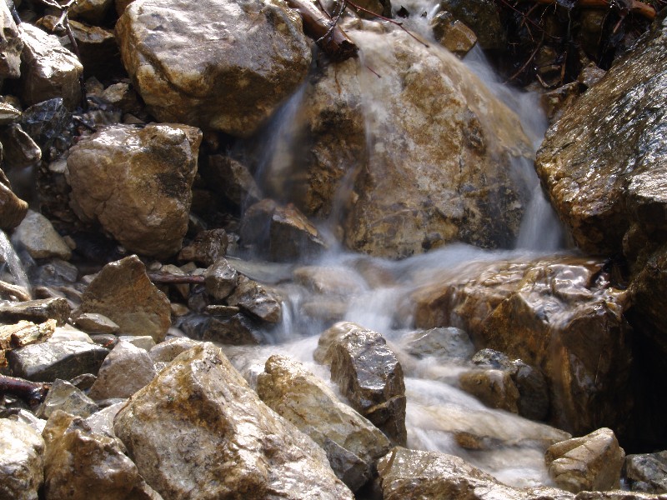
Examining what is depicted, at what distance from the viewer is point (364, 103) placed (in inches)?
273

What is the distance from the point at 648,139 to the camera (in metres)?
5.02

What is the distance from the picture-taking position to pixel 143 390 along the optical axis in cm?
249

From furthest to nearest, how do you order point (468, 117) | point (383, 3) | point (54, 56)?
point (383, 3) > point (468, 117) > point (54, 56)

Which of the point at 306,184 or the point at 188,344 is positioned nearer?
the point at 188,344

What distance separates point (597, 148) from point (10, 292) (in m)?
4.47

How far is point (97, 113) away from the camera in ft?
20.4

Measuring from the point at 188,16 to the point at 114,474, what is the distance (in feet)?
17.4

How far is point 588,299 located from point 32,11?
19.7ft

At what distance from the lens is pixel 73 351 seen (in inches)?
132

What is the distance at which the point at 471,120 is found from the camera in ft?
23.0

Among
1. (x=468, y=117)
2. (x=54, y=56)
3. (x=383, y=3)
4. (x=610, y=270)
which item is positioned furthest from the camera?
(x=383, y=3)

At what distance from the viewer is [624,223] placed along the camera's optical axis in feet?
15.9

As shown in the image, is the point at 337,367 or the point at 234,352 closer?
the point at 337,367

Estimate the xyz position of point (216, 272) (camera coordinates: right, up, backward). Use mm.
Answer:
(-948, -186, -5445)

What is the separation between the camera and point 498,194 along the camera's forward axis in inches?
263

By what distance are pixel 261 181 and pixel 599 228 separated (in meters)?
3.26

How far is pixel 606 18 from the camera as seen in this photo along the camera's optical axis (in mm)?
8188

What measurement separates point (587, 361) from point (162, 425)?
9.43 ft

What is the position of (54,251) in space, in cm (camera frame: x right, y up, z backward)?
(-217, -1, -523)

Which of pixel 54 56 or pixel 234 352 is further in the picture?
pixel 54 56

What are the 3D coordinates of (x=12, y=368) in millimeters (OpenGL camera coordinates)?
(-1549, -573, -3242)

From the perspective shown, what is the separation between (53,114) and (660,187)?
15.2 feet
